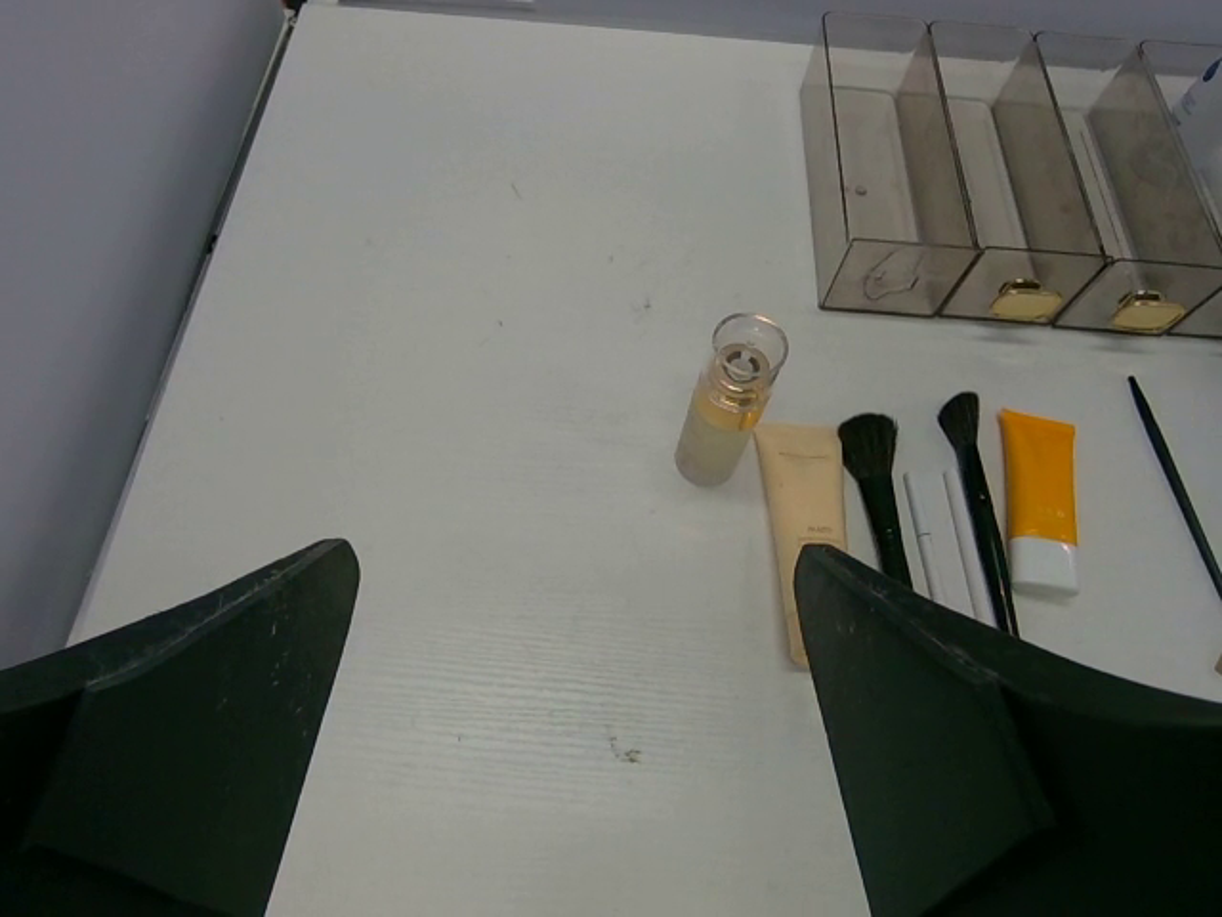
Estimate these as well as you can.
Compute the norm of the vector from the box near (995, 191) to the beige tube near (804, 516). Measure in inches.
12.9
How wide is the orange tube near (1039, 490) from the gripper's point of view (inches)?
1.5
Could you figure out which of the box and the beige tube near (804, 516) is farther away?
box
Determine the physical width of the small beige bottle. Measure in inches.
1.4
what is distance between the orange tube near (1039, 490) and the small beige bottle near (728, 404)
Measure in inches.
8.0
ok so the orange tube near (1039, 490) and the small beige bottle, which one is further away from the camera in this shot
orange tube
